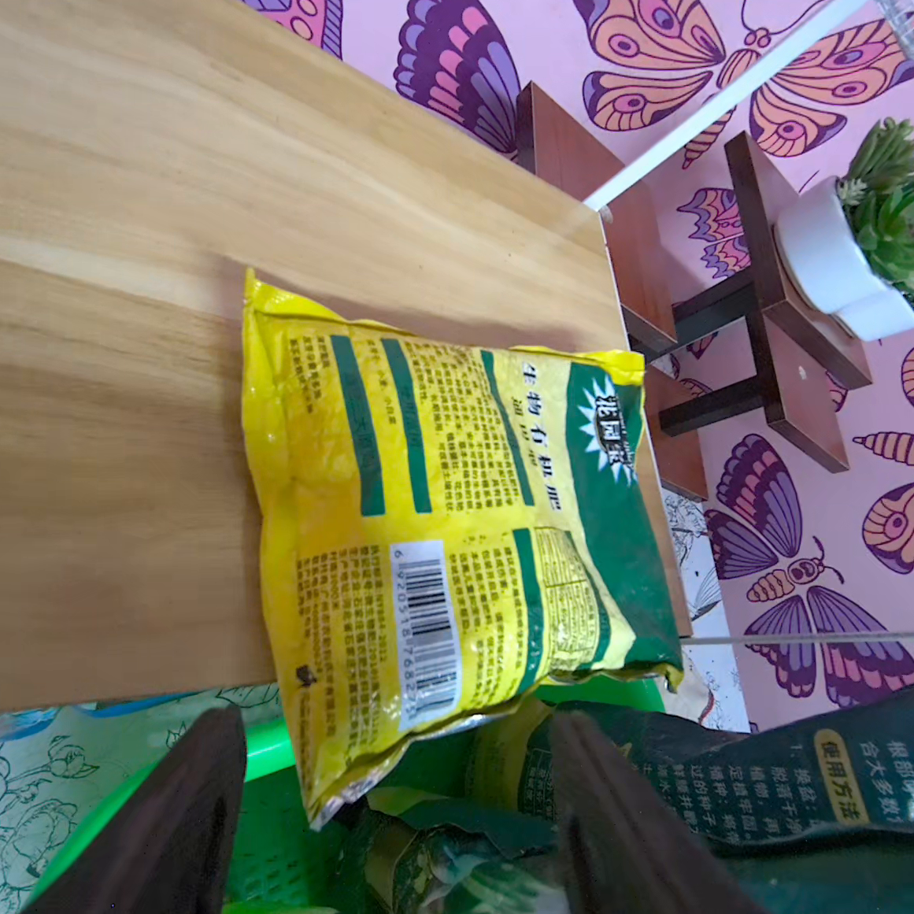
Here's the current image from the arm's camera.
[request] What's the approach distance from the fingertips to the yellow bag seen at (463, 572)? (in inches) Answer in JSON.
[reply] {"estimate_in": 1.4}
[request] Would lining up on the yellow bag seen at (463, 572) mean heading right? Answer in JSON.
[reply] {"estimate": true}
